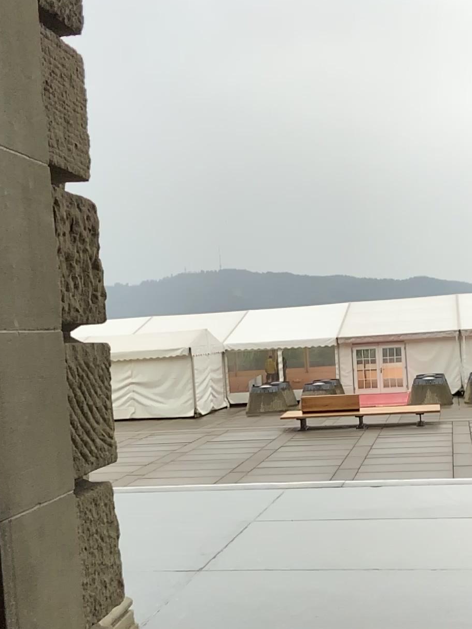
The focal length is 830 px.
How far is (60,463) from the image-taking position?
101 inches

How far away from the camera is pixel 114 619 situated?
3.13 meters

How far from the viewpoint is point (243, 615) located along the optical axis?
406cm

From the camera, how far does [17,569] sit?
2250 mm

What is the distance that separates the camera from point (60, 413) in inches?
103

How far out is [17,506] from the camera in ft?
7.48

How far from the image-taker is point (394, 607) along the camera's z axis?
393cm
